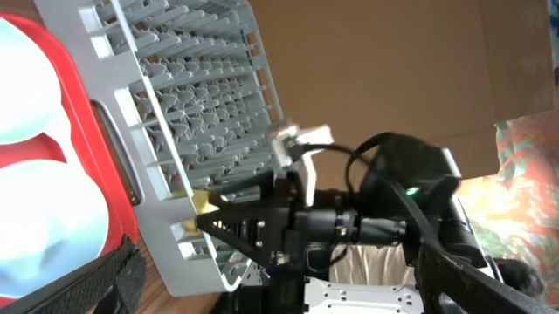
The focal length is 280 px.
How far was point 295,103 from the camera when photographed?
894mm

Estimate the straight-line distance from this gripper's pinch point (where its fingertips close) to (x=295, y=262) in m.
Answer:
0.172

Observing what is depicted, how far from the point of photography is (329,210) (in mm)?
268

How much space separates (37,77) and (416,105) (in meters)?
0.824

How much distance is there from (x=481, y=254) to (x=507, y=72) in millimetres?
680

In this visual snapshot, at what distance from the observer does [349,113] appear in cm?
86.3

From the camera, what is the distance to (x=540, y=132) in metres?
1.829

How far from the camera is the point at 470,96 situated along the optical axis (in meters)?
0.761

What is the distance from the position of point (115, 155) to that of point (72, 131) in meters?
0.054

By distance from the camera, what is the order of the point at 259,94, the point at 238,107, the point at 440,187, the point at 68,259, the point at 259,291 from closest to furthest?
1. the point at 440,187
2. the point at 68,259
3. the point at 259,291
4. the point at 238,107
5. the point at 259,94

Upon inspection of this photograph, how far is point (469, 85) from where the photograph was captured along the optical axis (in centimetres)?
75.4

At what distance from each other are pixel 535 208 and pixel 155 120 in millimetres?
2547

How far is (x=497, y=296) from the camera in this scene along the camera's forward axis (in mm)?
60

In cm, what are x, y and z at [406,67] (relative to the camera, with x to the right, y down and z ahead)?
(35.0, -25.1, 78.2)

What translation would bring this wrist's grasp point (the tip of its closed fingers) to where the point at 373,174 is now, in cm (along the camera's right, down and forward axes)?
(8.2, -2.0, 15.1)

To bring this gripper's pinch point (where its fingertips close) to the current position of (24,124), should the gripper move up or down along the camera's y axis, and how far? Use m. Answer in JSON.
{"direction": "up", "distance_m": 0.066}

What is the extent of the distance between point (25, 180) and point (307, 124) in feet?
2.376

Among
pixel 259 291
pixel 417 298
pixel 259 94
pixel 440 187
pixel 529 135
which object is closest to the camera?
pixel 440 187

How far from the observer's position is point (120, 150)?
0.366 m

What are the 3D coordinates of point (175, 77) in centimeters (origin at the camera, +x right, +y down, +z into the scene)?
(-18.1, -13.9, 48.6)

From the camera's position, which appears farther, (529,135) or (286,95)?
(529,135)

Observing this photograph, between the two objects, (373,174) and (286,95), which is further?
(286,95)

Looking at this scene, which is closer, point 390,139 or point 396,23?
point 390,139

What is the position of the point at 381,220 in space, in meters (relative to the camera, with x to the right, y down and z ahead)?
(0.097, 0.060, 0.273)

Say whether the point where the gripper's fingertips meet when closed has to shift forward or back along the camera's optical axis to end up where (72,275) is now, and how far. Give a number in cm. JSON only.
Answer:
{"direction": "back", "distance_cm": 2.6}

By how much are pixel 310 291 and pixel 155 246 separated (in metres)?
0.267

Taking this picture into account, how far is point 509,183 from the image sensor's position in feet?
6.388
